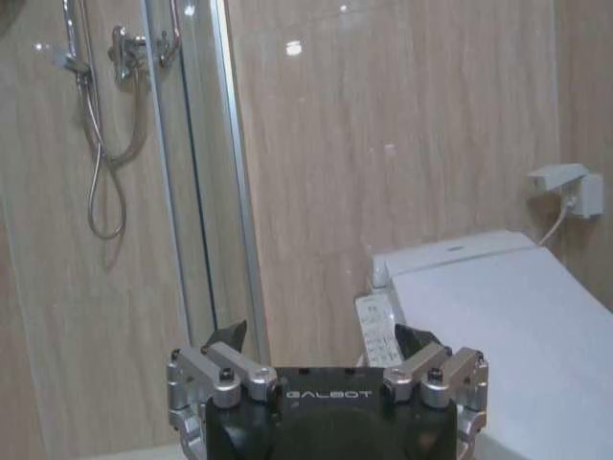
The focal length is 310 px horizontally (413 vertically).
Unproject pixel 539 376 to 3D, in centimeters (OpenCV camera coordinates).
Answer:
(37.2, 16.8, 49.7)

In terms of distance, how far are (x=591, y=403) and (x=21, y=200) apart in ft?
5.005

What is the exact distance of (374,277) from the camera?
3.147 feet

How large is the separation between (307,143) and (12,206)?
1.007 metres

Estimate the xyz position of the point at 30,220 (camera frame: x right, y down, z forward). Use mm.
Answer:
(-943, -44, 1032)

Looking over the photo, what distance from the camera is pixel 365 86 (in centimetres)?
102.2

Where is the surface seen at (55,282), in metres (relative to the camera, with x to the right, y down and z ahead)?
(-0.863, 0.112, 1.037)

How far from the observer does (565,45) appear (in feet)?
3.208

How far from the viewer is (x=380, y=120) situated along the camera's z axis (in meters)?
1.017

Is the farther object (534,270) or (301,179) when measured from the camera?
(301,179)

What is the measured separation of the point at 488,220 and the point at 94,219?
1299mm

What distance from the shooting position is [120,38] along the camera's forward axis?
3.020ft

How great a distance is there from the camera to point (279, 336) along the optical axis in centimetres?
106.2

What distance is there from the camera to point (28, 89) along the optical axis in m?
1.015

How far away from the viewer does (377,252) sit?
1029 millimetres

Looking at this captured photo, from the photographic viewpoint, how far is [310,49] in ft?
3.399

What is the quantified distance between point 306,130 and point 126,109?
58.3 cm

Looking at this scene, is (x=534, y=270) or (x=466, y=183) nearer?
(x=534, y=270)

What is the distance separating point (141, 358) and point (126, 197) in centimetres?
40.5

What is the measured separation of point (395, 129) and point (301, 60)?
1.179ft
